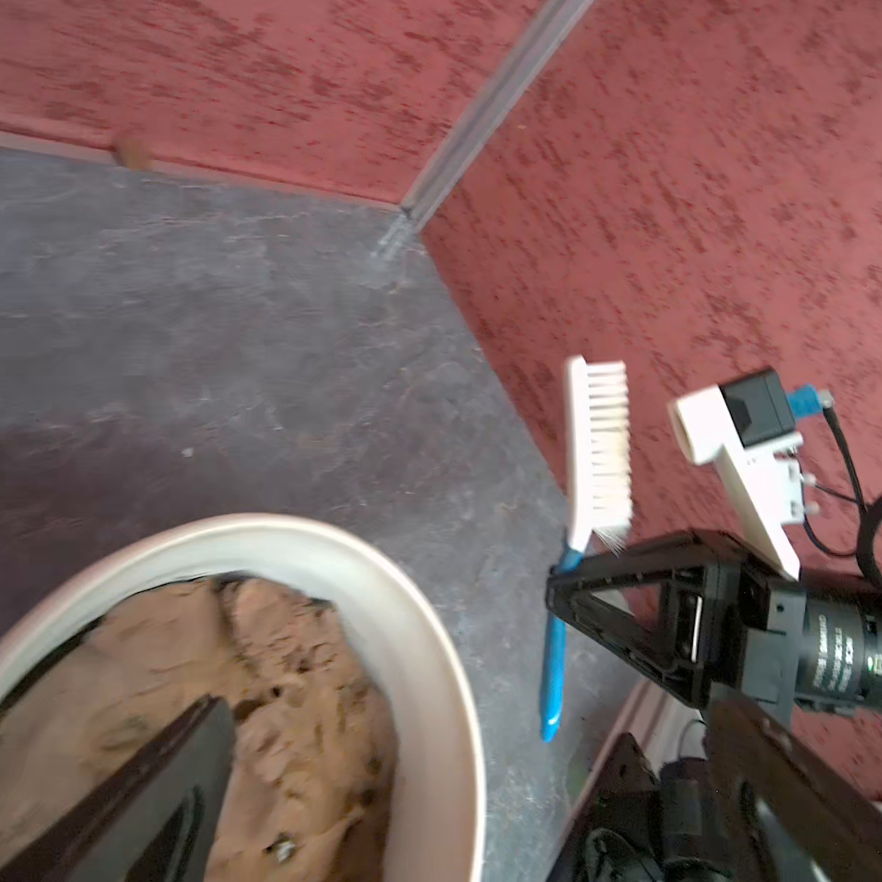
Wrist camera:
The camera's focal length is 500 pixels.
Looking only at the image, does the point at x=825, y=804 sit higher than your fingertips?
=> No.
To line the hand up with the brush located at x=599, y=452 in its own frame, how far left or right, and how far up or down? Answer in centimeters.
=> Right: 6.5 centimeters / down: 3.1 centimeters.
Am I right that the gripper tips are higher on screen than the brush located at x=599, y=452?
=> No.
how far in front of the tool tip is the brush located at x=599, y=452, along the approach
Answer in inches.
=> Around 6.2 inches.
